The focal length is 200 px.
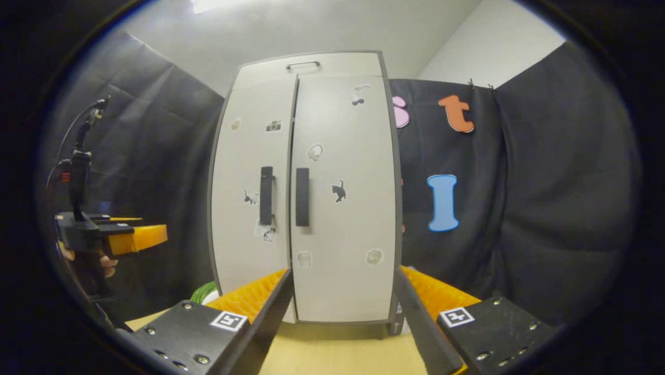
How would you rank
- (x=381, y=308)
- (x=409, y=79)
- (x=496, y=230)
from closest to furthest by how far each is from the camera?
(x=381, y=308), (x=496, y=230), (x=409, y=79)

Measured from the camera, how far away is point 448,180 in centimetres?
84.9

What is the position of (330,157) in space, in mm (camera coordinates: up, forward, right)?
(85, 484, -6)

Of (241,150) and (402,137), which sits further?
(402,137)

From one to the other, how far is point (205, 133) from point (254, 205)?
606 mm

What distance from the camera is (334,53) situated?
54.2 cm

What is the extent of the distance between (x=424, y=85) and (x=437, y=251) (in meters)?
1.06

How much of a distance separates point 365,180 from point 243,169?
0.32 metres

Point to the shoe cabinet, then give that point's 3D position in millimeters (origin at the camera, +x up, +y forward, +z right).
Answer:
[309, 191], at (-10, 477, -57)

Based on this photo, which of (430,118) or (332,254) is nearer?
(332,254)

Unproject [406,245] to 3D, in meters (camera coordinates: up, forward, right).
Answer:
(-0.326, 0.877, 0.363)

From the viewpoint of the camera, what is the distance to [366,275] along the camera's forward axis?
430mm

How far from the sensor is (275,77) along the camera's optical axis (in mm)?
538

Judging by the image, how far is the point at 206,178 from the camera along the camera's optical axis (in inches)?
29.16

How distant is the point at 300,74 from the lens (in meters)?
0.53

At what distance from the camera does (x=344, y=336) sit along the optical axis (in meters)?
0.45

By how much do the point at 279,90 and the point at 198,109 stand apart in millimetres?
473

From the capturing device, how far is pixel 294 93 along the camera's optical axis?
0.51 meters
